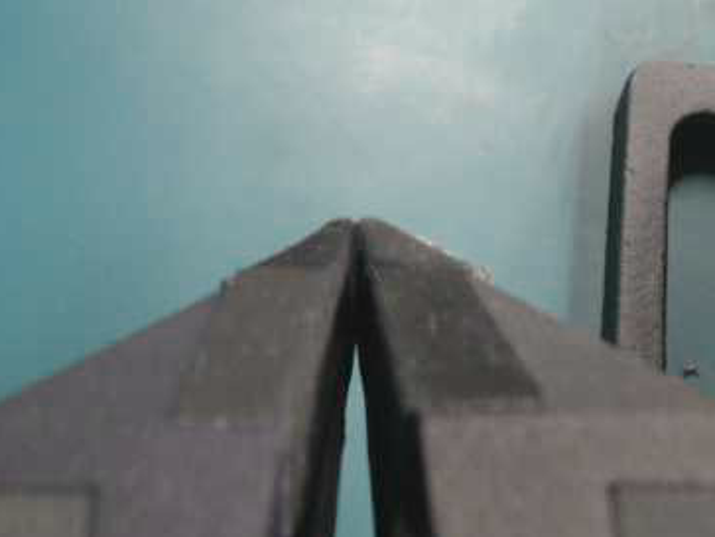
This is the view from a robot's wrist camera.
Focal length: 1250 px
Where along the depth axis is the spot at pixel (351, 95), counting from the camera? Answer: 25.9 cm
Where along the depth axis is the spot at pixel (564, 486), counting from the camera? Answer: 7.8 cm
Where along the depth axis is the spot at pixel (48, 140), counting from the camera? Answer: 24.8 cm
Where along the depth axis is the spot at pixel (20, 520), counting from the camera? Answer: 7.4 cm
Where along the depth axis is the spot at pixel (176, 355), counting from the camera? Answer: 9.9 cm
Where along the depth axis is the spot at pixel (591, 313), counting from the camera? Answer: 23.4 cm
